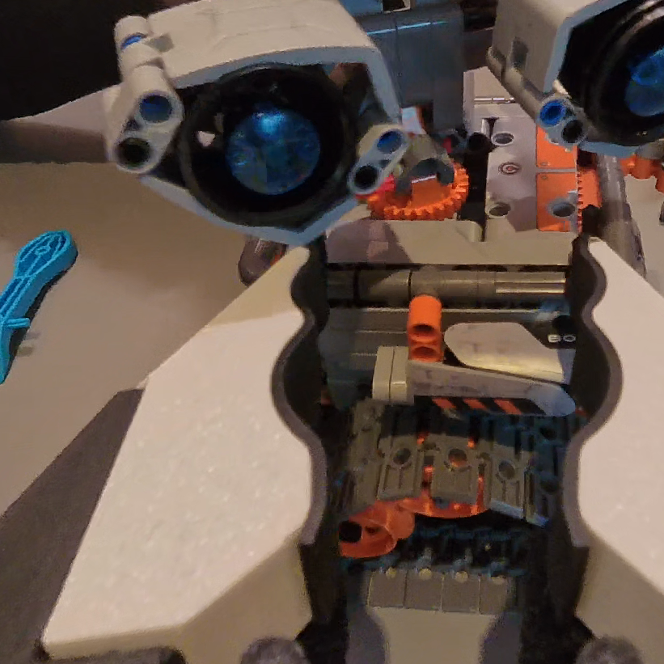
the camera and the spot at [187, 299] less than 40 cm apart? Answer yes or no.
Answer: yes
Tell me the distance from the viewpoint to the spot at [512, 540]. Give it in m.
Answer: 0.175 m
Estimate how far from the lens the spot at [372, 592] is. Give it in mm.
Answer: 211 mm
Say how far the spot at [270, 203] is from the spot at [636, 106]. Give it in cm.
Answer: 6.9 cm
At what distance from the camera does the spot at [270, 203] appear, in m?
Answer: 0.115 m
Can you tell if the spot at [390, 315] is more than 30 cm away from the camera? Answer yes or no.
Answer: no
